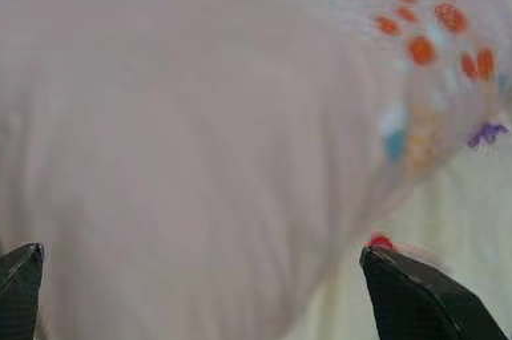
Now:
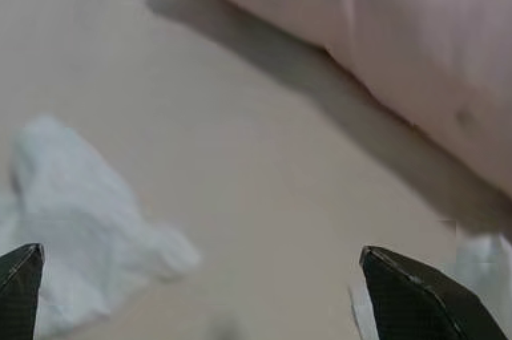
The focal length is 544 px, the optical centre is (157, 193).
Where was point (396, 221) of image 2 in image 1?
out of view
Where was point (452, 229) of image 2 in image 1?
out of view
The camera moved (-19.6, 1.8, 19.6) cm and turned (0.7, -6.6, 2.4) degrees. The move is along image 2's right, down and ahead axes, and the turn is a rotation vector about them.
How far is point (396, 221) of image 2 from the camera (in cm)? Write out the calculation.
Match in image 1: out of view, so can't triangulate
Depth ≈ 20.5 cm
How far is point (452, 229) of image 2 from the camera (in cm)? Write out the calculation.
Match in image 1: out of view, so can't triangulate
Depth ≈ 20.1 cm
